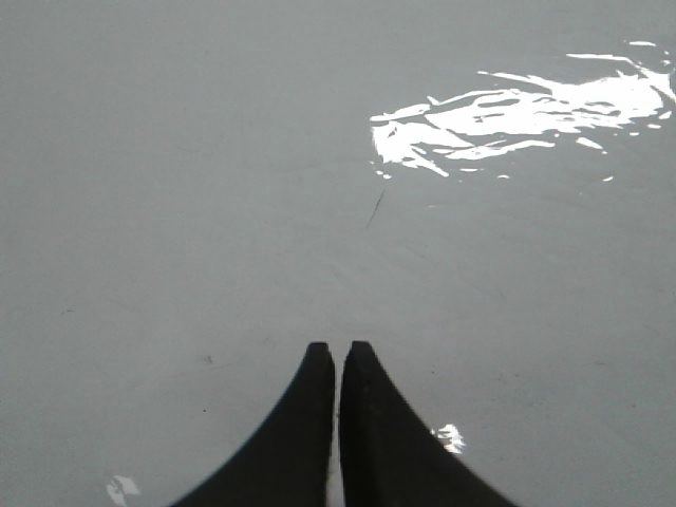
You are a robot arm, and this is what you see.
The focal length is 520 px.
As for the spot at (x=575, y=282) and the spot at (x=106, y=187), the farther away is the spot at (x=106, y=187).
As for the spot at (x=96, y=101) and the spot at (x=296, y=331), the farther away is the spot at (x=96, y=101).
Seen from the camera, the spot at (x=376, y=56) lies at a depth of 22 centimetres.
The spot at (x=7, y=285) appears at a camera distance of 21 centimetres.
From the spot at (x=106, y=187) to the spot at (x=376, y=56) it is 12 centimetres.
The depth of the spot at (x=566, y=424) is 17 centimetres.
